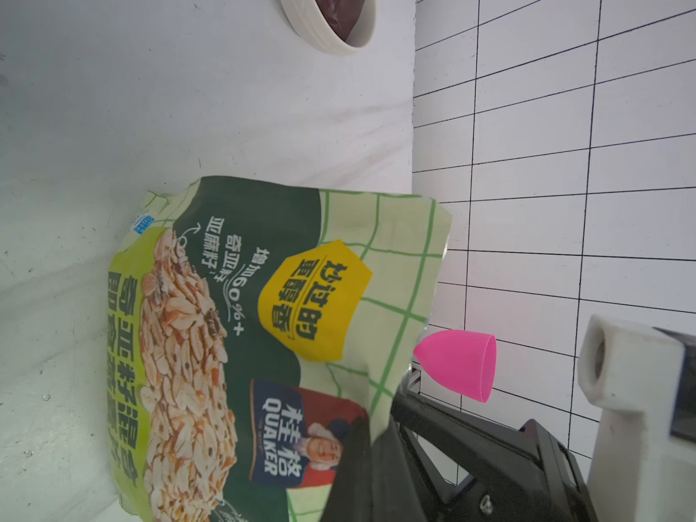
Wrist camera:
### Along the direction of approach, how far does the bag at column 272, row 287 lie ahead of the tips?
The forward offset of the bag at column 272, row 287 from the gripper's fingertips along the gripper's axis is 26 millimetres.

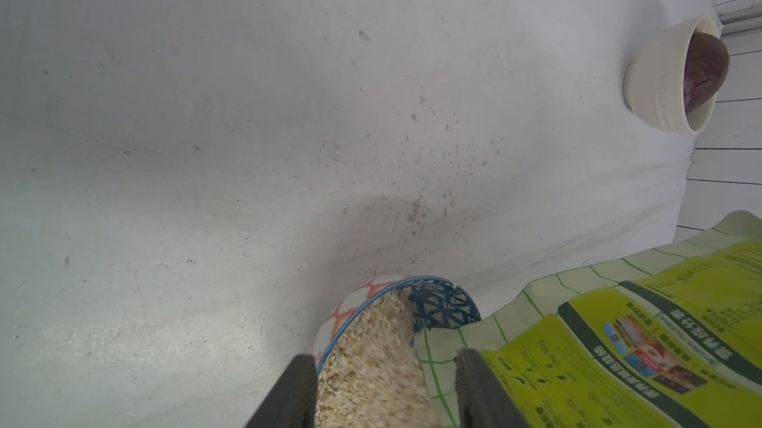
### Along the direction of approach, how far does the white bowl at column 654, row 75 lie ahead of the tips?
The forward offset of the white bowl at column 654, row 75 from the gripper's fingertips along the gripper's axis is 276 millimetres.

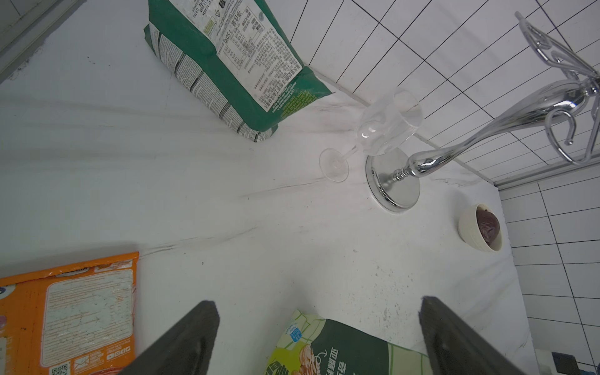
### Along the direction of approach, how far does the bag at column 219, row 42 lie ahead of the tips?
The forward offset of the bag at column 219, row 42 from the gripper's fingertips along the gripper's axis is 242 millimetres.

